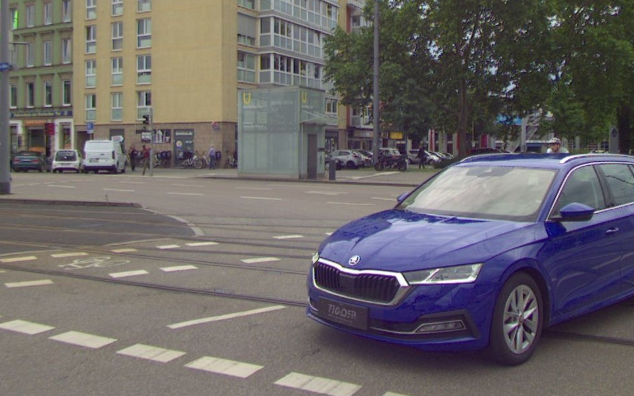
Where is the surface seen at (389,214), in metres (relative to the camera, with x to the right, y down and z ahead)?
(0.63, 0.14, 5.83)

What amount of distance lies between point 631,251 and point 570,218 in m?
1.00

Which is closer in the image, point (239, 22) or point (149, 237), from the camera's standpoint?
point (149, 237)

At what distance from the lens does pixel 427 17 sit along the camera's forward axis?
46.3m

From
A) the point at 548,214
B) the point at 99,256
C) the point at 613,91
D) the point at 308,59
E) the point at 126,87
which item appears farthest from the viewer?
the point at 308,59

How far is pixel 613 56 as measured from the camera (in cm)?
4214

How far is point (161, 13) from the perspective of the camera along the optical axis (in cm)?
4794

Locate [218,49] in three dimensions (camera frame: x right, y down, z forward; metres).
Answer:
(-7.02, -10.20, 45.58)

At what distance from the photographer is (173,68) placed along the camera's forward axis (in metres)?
47.7

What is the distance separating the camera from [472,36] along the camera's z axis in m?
45.1

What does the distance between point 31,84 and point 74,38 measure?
7.36m

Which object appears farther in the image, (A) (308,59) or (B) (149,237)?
(A) (308,59)

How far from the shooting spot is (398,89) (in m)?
45.4

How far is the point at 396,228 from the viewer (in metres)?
5.25

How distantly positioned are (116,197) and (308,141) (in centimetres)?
1234

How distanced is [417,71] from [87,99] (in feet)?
87.9

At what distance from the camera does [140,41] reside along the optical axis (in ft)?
162

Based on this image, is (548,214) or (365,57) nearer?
(548,214)

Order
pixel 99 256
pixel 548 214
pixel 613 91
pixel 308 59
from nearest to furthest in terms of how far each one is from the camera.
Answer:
1. pixel 548 214
2. pixel 99 256
3. pixel 613 91
4. pixel 308 59

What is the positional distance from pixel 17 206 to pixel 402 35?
105 feet

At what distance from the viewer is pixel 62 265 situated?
856 cm

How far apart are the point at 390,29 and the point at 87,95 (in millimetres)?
25196

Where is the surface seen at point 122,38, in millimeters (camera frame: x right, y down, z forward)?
(-15250, -11994, 49931)
